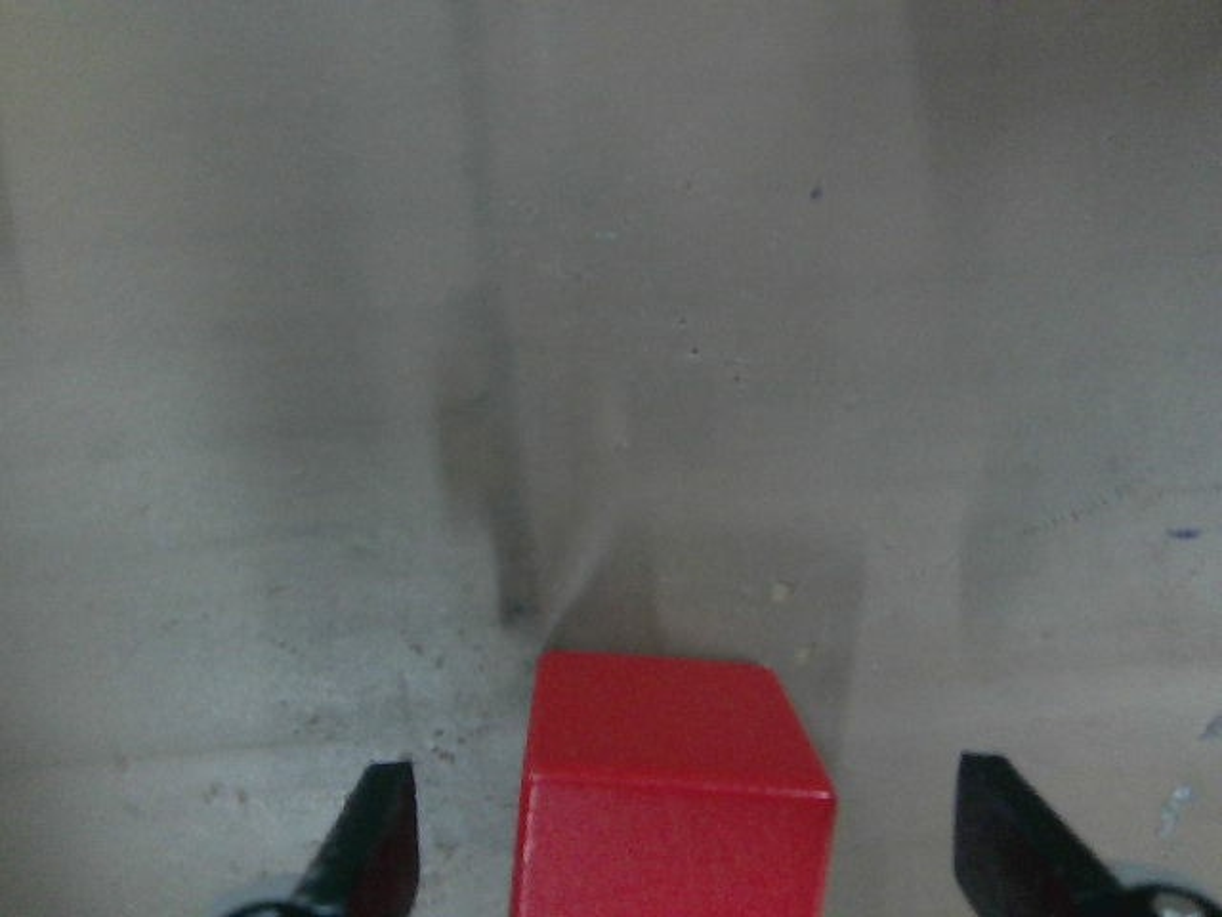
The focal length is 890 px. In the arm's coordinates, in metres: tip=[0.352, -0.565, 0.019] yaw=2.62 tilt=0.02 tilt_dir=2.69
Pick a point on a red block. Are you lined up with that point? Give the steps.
Red block: pixel (676, 788)
Going straight down, the gripper lands at: (680, 778)
Error right in the image: about -0.003 m
Error up in the image: about 0.009 m
Image right, in the arm's axes = (cos(yaw), sin(yaw)) = (cos(2.62), sin(2.62)) = (-0.867, 0.498)
Image up, in the arm's axes = (-sin(yaw), cos(yaw)) = (-0.498, -0.867)
Move = error right * image right + error up * image up = -0.003 * (-0.867, 0.498) + 0.009 * (-0.498, -0.867) = (-0.002, -0.009) m
New position = tip + move = (0.352, -0.565) + (-0.002, -0.009) = (0.350, -0.574) m
Distance to move = sqrt((-0.002)^2 + (-0.009)^2) = 0.009 m
Lined up (within 0.02 m)? 0.009 < 0.02, so yes
